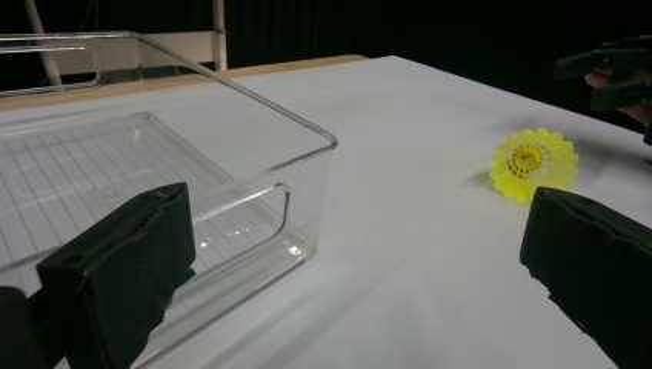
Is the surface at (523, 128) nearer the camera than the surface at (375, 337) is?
nope
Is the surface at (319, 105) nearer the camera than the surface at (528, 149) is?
nope
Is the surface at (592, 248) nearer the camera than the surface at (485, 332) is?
yep
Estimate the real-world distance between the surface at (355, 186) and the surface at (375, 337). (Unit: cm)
about 13.4 cm
